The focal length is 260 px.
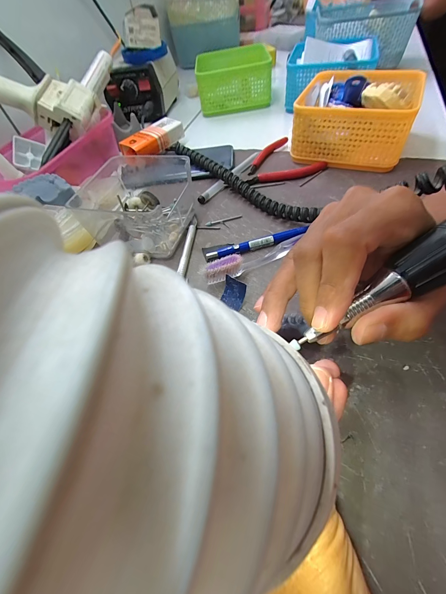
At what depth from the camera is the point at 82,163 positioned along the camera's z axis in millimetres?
363

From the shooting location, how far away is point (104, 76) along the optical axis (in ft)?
1.274

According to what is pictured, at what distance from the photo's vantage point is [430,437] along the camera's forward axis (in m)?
0.157

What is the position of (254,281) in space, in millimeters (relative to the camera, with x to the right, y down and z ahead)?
(29, -15, 243)

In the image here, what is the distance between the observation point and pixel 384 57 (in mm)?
489

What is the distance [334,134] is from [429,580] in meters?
0.372

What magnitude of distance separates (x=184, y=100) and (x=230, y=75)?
6.53 inches

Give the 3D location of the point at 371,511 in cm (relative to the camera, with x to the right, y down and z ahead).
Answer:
(7.9, 11.4, 14.1)

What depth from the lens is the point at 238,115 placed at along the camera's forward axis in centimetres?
47.1

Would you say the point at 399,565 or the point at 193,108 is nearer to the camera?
the point at 399,565

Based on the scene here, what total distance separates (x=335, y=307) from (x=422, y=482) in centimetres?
11.4

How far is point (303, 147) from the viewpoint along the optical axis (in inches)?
13.13

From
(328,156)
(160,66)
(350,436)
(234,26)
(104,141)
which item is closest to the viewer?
(350,436)

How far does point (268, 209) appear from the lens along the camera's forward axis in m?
0.295

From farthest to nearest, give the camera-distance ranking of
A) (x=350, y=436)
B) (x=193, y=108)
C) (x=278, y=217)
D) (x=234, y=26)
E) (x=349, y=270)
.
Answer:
1. (x=234, y=26)
2. (x=193, y=108)
3. (x=278, y=217)
4. (x=350, y=436)
5. (x=349, y=270)

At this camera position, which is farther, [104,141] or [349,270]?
[104,141]

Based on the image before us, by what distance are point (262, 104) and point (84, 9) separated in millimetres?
345

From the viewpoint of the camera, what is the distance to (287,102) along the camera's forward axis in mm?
440

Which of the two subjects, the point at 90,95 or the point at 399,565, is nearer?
the point at 399,565

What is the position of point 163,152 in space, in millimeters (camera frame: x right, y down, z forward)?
(-92, -222, 406)

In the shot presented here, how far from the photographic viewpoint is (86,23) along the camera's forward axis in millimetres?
472

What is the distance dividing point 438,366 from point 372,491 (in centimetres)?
9.3

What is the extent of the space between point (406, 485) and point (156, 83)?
606 mm
